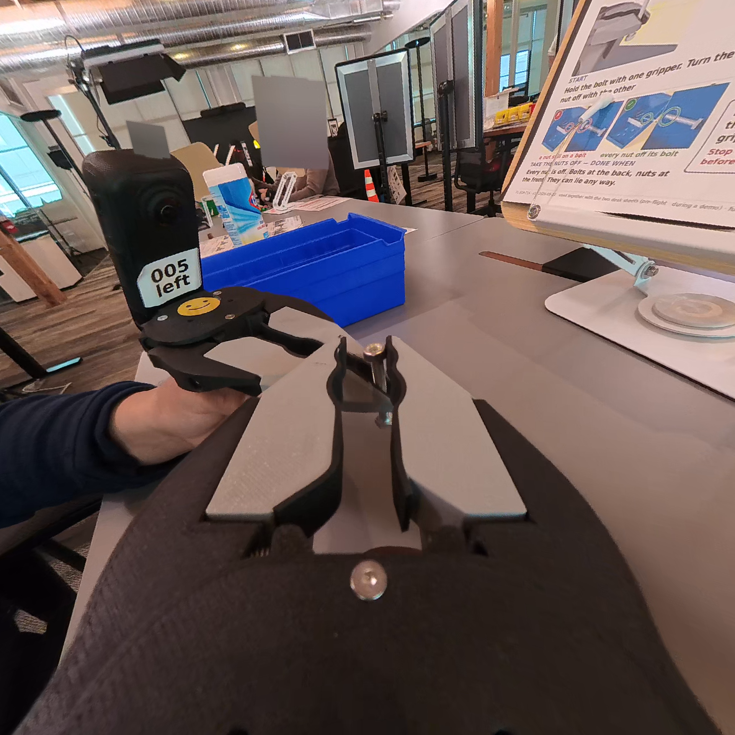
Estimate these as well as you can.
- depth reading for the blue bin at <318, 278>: 14.7 in
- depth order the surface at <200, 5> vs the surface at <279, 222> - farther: the surface at <200, 5>
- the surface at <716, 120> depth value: 7.7 in
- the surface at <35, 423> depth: 10.3 in
